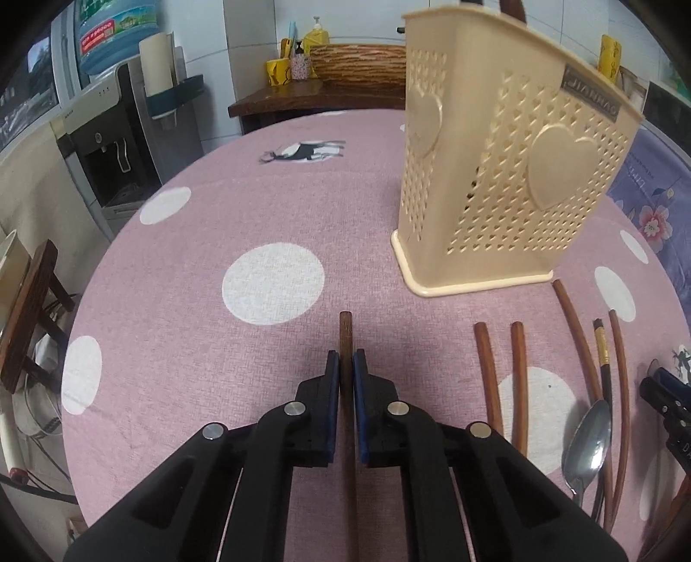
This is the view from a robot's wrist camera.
**Any pink dotted tablecloth in view? Format: JSON**
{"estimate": true}

**Where in the image do you see a beige perforated utensil holder, and how far from the camera (in centimeters)? Format: JSON**
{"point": [497, 173], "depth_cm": 9.3}

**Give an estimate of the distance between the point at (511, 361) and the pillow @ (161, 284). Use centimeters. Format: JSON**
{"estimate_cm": null}

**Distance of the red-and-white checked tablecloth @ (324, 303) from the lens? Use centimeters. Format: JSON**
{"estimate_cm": null}

